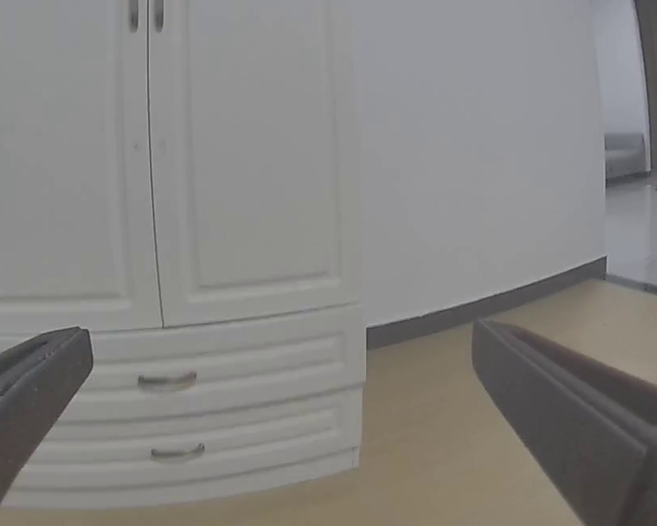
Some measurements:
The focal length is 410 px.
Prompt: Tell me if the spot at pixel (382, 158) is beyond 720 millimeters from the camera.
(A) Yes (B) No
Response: A

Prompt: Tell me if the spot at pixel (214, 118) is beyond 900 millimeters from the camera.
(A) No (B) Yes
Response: A

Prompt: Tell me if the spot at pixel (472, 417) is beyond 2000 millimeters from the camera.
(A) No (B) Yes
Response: A

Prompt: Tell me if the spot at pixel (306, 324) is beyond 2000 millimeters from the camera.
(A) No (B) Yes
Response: A

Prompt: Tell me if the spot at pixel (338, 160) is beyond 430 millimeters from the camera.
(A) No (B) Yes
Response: B

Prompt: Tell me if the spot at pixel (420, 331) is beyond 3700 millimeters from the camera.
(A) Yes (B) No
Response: B

